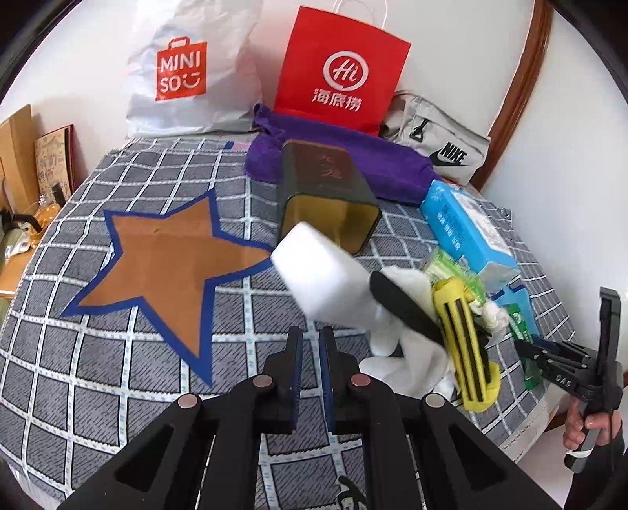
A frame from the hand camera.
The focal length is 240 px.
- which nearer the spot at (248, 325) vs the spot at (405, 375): the spot at (405, 375)
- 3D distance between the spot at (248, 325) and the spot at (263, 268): 5.3 centimetres
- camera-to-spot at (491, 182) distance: 63.5 centimetres
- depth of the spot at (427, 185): 40.3 centimetres
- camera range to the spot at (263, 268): 19.2 centimetres
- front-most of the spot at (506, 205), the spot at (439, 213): the spot at (439, 213)
